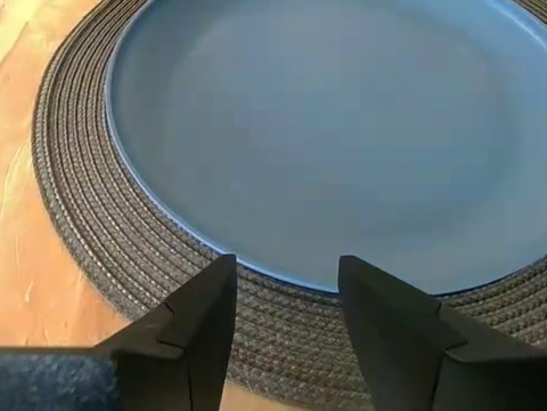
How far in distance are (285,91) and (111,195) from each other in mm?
120

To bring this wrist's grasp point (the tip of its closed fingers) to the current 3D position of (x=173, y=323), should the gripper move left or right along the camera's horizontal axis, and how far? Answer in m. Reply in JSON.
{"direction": "left", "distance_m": 0.021}

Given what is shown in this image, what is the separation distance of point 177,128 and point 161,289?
0.091 meters

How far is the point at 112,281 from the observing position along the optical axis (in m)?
0.162

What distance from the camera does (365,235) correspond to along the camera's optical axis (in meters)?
0.179

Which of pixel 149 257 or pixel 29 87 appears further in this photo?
pixel 29 87

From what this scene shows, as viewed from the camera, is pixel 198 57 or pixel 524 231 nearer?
pixel 524 231

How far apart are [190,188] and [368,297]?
0.118 m

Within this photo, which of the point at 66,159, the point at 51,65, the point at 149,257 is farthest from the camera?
the point at 51,65

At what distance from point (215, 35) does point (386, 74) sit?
0.383 feet

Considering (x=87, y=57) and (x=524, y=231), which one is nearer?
(x=524, y=231)

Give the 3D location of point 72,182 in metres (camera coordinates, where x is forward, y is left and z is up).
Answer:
(0.185, 0.104, 0.012)

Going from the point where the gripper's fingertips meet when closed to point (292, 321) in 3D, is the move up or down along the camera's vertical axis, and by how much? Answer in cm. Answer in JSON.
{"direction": "down", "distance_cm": 2.9}

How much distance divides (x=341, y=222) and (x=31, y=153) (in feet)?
0.567

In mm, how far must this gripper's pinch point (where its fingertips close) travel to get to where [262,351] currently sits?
58

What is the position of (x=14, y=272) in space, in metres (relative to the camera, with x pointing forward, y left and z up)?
(0.163, 0.121, -0.031)

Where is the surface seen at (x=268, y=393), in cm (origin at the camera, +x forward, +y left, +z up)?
(14.5, 0.2, -7.4)

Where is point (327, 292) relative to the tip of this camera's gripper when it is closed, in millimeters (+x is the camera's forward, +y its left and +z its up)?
(52, -20, -18)

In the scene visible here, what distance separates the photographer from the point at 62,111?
0.210 meters

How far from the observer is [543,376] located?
0.041 metres

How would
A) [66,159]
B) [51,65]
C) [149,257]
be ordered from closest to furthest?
[149,257], [66,159], [51,65]

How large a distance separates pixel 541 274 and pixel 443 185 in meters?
0.059

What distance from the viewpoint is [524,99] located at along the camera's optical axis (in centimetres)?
23.1

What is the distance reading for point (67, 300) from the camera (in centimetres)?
15.9

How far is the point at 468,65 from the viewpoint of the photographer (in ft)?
0.818

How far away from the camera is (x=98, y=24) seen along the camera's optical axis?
254 millimetres

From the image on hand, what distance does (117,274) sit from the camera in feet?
0.533
